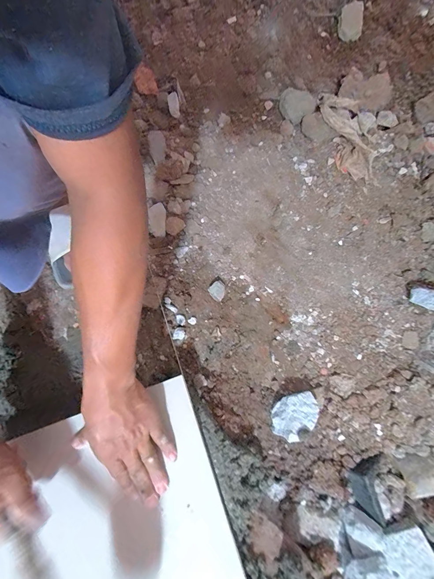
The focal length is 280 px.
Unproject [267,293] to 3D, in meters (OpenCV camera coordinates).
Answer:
(0.088, 0.007, 0.485)

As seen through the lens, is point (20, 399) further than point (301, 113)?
No

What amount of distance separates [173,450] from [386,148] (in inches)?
24.40

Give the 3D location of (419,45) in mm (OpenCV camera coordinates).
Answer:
(457, -552, 631)

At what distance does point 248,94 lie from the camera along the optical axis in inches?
24.09

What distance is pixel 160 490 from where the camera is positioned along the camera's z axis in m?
0.341

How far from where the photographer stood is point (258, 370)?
0.446 m

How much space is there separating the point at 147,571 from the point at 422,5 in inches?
46.17

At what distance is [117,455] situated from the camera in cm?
32.5

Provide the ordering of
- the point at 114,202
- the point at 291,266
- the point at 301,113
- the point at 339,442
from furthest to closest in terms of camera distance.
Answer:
the point at 301,113 > the point at 291,266 > the point at 339,442 > the point at 114,202

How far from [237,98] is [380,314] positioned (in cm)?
54.2

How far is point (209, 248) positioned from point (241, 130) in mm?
267

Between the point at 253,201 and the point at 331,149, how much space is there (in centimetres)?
17.4

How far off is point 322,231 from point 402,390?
0.281 meters

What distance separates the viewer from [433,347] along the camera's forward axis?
1.389 feet

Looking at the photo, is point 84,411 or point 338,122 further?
point 338,122

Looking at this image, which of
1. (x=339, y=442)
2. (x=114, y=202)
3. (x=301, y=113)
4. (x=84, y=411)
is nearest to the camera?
(x=114, y=202)

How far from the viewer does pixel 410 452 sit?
39.7 cm

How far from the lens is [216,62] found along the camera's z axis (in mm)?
663

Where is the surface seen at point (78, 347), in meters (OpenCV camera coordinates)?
(-0.225, 0.094, 0.454)

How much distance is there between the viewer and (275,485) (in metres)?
0.395

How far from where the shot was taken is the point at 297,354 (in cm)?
45.5

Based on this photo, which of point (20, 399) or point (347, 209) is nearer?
point (20, 399)
